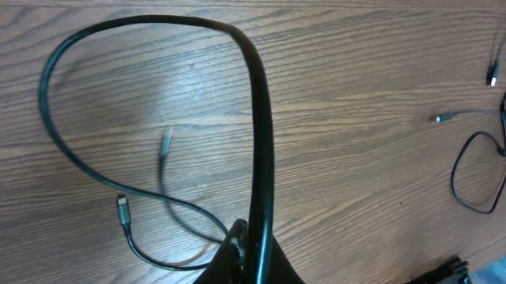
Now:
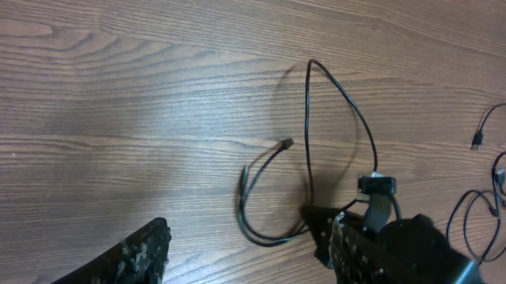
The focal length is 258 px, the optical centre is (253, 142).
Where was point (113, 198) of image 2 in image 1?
[38, 219]
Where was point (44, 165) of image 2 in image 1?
out of view
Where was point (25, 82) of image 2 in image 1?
out of view
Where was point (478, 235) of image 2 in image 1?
[485, 179]
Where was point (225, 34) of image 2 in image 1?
out of view
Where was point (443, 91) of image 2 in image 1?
[442, 19]
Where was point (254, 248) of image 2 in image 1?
hidden
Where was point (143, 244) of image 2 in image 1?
on the gripper
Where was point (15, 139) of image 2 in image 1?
out of view
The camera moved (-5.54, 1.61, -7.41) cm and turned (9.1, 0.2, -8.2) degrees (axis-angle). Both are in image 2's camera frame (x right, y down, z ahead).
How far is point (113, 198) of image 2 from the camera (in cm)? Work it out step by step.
In image 1: (38, 219)
Lens distortion: small
With the camera's turn undone = (38, 219) rotated by (-9.1, -0.2, 8.2) degrees = (13, 232)
Disparity in x = 13 - 113 = -100 px
Pixels from centre = 13 - 253 = -240 px
Depth = (focal length * move right - pixels from centre * move ahead) / disparity = (258 * (-5.54) - (-240) * (-7.41)) / (-100) = (-1429.32 - 1778.4) / (-100) = -3207.72 / (-100) = 32.1 cm
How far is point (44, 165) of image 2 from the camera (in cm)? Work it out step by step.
In image 1: out of view, so can't triangulate
Estimated depth ~ 28.9 cm
